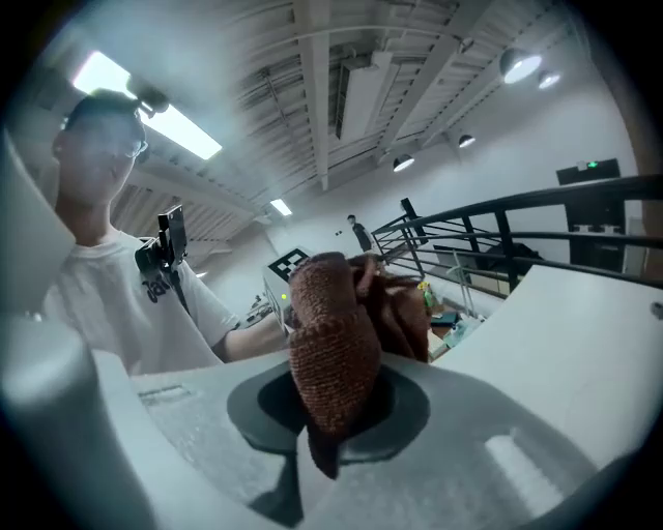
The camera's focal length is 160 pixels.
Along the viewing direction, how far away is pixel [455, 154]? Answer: 404.5 cm
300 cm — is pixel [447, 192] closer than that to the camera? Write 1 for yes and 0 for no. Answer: 0
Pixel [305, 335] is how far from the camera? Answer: 6.6 cm
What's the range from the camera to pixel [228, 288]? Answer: 462.7 cm
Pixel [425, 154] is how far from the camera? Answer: 410.9 cm
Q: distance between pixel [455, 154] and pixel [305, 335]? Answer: 715.8 cm
